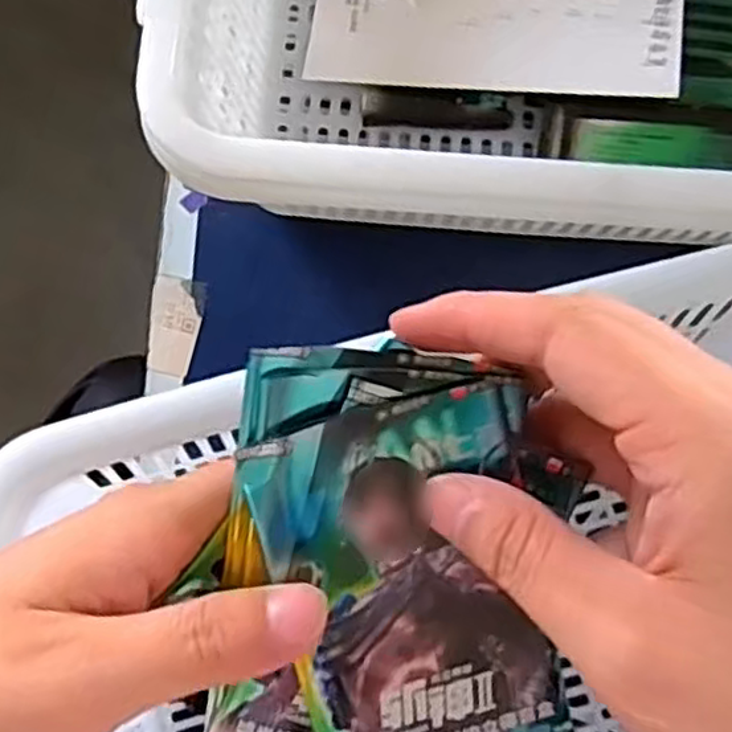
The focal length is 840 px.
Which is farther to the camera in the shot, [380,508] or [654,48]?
[654,48]

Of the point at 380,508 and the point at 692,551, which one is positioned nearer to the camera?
the point at 692,551

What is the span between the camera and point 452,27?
428 mm

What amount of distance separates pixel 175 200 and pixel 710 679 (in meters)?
0.344

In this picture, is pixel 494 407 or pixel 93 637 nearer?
pixel 93 637

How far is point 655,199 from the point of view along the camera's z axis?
31.9 cm

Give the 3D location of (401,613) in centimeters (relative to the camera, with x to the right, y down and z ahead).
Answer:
(0.9, 6.7, 23.1)

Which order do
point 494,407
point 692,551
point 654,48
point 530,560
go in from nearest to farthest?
1. point 692,551
2. point 530,560
3. point 494,407
4. point 654,48

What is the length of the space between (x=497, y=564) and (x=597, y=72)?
29.5 centimetres

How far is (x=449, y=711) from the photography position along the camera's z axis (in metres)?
0.240

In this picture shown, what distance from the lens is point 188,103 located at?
1.072ft

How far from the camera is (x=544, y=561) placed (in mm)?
199

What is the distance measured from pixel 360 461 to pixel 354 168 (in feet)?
0.469

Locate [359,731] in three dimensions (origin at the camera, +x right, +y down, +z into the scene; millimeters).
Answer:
(-3, 101, 235)

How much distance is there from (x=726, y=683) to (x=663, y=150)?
0.303 metres

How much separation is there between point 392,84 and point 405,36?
0.027 meters

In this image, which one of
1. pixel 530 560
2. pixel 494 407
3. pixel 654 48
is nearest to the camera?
pixel 530 560

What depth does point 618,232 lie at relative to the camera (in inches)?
16.22

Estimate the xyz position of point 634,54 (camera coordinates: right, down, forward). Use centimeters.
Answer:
(12.8, -15.0, 41.7)

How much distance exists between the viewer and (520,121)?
1.425 feet

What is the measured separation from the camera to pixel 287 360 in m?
0.215

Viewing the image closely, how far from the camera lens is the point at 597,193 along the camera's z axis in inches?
12.43
